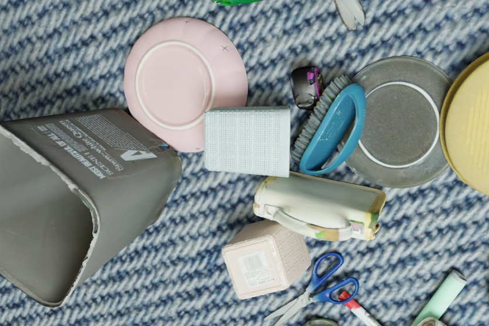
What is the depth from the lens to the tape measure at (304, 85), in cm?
72.4
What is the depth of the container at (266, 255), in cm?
76.2
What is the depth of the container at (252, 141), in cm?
72.7
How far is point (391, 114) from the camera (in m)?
0.714
